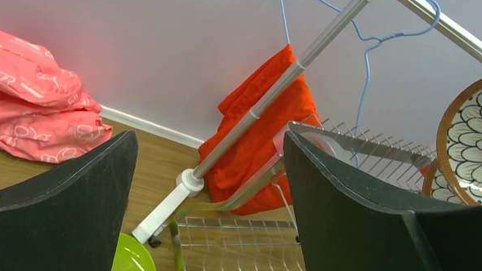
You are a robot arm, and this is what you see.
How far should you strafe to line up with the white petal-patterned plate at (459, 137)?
Right 31.8 cm.
